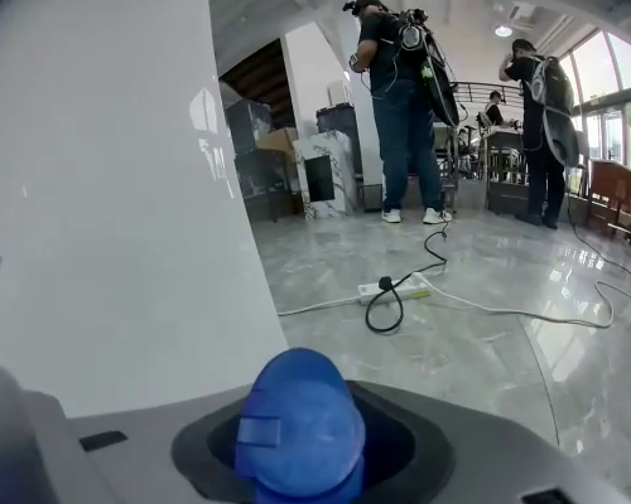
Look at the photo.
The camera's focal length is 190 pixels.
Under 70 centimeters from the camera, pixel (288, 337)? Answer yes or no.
yes
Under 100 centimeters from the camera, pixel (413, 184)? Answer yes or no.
no
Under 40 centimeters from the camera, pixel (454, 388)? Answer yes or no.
yes
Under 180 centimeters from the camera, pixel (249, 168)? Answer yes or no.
no
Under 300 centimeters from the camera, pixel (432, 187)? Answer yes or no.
yes
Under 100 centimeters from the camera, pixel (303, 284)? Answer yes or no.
yes
